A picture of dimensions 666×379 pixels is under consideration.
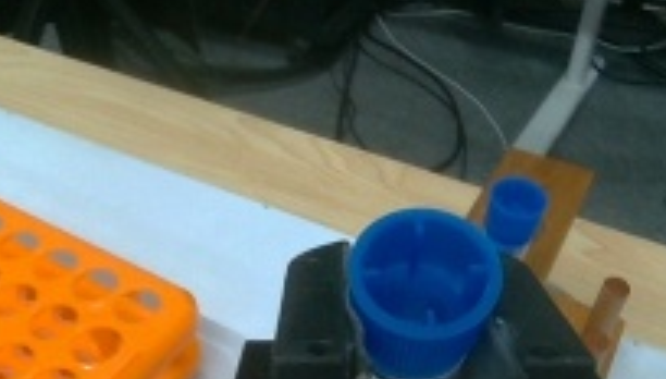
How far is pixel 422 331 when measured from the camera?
0.082 m

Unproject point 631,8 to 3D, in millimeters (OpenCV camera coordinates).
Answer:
(813, -488, 1987)

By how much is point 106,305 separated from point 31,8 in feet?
4.591

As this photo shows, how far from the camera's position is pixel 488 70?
70.70 inches

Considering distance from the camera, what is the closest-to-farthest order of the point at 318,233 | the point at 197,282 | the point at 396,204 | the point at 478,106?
the point at 197,282 → the point at 318,233 → the point at 396,204 → the point at 478,106

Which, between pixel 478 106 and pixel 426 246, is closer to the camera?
pixel 426 246

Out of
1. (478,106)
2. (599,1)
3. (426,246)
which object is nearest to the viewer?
(426,246)

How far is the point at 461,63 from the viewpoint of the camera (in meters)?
1.815

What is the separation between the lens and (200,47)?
167.4 centimetres

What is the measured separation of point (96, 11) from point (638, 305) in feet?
4.760

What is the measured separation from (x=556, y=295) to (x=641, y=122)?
4.665 feet

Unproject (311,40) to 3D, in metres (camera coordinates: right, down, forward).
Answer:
(-0.049, -0.344, 1.709)

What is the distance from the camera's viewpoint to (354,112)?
5.407 feet

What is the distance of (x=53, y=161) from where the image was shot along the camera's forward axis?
42.7 cm

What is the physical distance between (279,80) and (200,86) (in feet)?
0.650

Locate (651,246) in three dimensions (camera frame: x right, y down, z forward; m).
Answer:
(0.179, 0.033, 0.398)

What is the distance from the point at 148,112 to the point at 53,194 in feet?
0.390

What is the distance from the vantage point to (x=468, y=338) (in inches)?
3.28

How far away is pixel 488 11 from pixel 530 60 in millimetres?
256

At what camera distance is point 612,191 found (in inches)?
55.93

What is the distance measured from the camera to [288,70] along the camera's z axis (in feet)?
5.693

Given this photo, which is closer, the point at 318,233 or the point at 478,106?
the point at 318,233

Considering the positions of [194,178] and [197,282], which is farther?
[194,178]
